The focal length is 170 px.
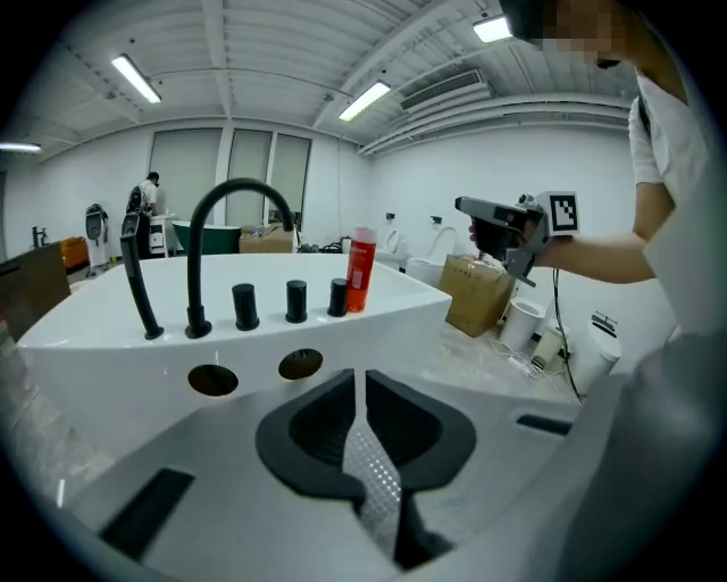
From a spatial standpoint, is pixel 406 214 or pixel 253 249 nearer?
pixel 253 249

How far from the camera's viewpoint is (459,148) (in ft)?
6.776

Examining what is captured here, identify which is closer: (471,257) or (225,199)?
(471,257)

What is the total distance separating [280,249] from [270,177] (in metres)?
2.072

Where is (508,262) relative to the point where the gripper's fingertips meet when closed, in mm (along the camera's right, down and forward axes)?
(235, -101, 127)

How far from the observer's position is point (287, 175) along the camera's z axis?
3.228 meters

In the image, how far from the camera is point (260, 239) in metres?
2.180

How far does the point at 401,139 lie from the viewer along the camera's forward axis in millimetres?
2665

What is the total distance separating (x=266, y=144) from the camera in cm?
268.3

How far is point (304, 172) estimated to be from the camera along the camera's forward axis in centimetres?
338.3

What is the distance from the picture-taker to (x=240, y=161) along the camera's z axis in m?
2.570

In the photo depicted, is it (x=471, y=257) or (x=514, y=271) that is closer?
(x=514, y=271)

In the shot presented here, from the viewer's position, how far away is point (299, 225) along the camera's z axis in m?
3.824

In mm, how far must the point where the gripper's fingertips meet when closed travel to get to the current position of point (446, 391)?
974

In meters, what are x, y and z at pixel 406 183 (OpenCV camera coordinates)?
(0.868, -2.172, 3.110)

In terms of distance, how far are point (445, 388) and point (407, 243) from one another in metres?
2.648

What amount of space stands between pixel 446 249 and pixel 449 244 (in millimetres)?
74

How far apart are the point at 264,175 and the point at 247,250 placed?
2.107m

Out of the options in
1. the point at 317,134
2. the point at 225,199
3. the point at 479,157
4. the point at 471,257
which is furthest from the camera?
the point at 317,134

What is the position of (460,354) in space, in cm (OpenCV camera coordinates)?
(76.1, 49.8, 119.7)

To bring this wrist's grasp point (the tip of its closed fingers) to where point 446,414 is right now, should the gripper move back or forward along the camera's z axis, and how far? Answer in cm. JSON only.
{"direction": "back", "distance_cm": 5.4}

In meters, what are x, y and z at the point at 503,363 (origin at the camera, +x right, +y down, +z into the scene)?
(1.127, 0.584, 1.095)

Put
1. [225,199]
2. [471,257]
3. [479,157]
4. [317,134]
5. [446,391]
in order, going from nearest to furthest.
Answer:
1. [446,391]
2. [471,257]
3. [479,157]
4. [225,199]
5. [317,134]

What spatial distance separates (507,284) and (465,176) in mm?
1796

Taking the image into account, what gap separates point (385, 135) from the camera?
2755mm

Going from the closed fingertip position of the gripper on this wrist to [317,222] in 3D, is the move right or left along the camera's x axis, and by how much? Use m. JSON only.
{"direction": "left", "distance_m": 1.108}

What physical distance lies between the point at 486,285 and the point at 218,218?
4483 mm
